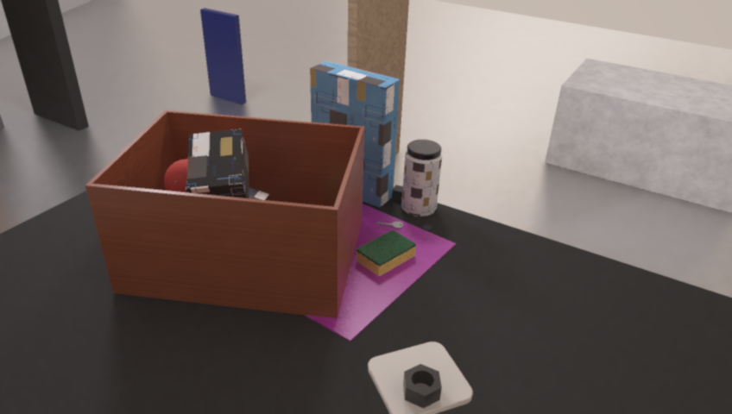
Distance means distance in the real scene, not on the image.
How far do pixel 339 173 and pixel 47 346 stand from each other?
59.3cm

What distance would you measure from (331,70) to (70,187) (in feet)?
6.078

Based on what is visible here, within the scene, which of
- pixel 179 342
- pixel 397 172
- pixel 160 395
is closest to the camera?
pixel 160 395

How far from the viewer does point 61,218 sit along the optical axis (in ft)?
4.067

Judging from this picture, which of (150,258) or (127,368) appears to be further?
(150,258)

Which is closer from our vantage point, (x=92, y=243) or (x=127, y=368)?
(x=127, y=368)

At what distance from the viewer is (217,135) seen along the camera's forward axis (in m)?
1.020

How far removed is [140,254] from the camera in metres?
0.989

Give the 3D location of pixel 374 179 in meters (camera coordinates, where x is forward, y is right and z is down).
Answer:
(1.278, 0.018, -0.059)

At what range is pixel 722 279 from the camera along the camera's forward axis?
7.174 ft

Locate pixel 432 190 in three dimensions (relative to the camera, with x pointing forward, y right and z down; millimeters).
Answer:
(1249, 141, -35)

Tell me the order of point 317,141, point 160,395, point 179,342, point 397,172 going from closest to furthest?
point 160,395 → point 179,342 → point 317,141 → point 397,172

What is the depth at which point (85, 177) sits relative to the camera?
2683 millimetres

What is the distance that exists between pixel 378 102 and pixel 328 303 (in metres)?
0.424

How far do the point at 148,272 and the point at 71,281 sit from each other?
0.178m

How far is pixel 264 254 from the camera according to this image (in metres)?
0.952

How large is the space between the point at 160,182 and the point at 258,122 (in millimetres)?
229

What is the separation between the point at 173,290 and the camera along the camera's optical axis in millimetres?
1022

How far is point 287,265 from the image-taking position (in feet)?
3.144

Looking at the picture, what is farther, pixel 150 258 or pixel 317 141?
pixel 317 141

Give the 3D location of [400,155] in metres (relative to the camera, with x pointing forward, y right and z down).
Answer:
(2.948, 0.169, -0.255)

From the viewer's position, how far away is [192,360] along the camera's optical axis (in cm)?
92.2

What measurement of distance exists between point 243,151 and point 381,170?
1.099ft
